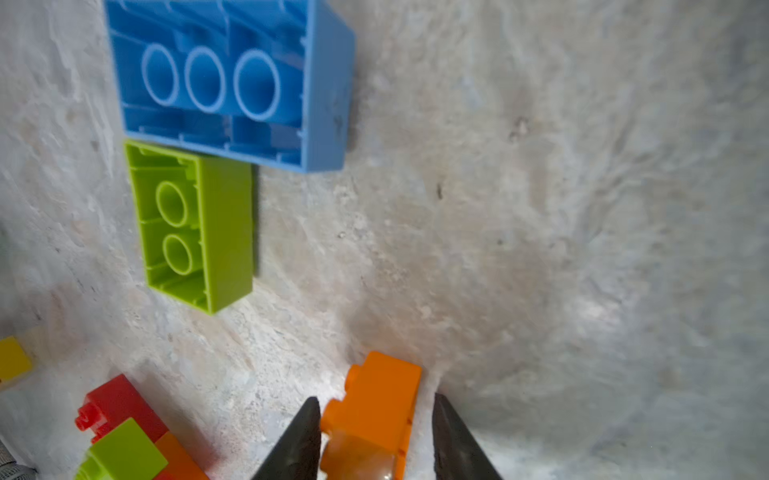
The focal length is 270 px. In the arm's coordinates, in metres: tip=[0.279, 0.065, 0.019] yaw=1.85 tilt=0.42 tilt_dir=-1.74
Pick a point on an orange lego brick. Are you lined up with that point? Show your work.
Orange lego brick: pixel (382, 373)
Spot straight below the gripper: (374, 407)
Error right in the image ≈ 0.003 m
Error up in the image ≈ 0.014 m
Image right, in the arm's axes = (cos(yaw), sin(yaw)) = (cos(1.85), sin(1.85)) = (-0.276, 0.961)
Image up, in the arm's axes = (-sin(yaw), cos(yaw)) = (-0.961, -0.276)
Move = error right × image right + error up × image up = 0.003 × (-0.276, 0.961) + 0.014 × (-0.961, -0.276) = (-0.014, -0.001) m
Goal = tip + move = (0.279, 0.065) + (-0.014, -0.001) = (0.265, 0.064) m
Distance to move = √((-0.014)² + (-0.001)²) = 0.014 m
Lined up (within 0.02 m)? 0.014 < 0.02, so yes
